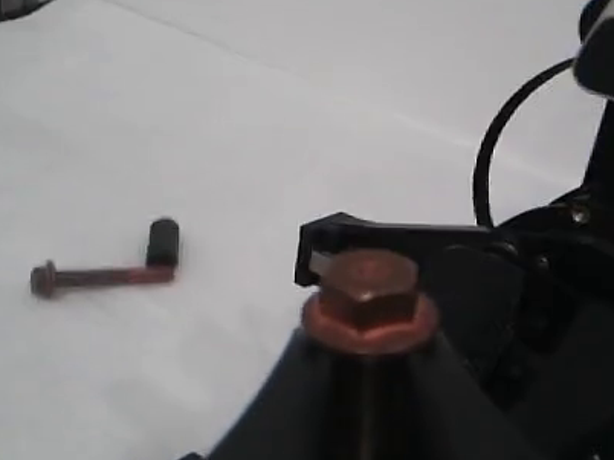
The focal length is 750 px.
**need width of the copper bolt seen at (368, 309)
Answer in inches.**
Approximately 0.7 in.

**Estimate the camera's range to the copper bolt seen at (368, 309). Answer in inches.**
Approximately 4.2 in.

